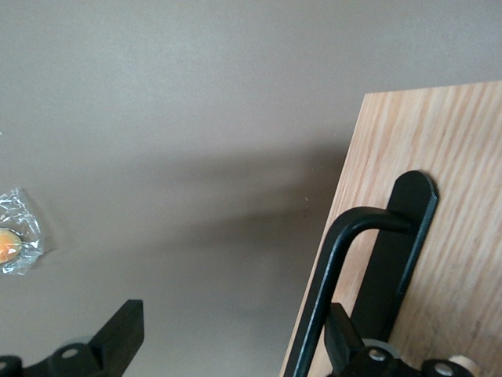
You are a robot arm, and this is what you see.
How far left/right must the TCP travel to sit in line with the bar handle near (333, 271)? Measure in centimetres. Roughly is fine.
Estimate: 5 cm right.
